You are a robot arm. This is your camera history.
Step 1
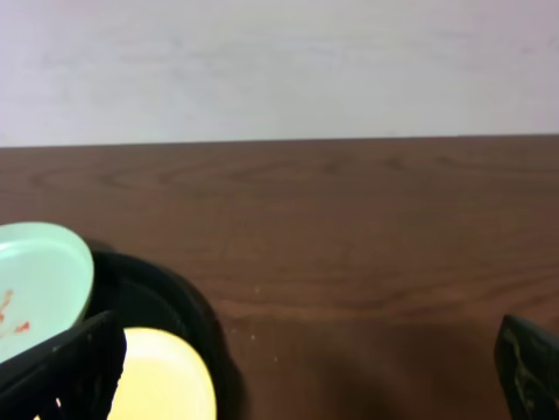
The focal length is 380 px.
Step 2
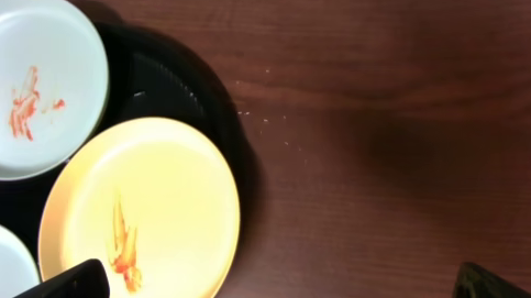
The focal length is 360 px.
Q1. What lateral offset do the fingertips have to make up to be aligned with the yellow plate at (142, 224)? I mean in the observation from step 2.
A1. left 0.116 m

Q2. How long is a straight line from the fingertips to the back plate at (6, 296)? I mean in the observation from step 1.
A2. approx. 0.378 m

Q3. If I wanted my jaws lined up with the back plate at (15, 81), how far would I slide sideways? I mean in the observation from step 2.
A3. left 0.259 m

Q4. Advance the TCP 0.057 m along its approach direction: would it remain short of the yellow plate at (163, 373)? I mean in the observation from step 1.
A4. yes

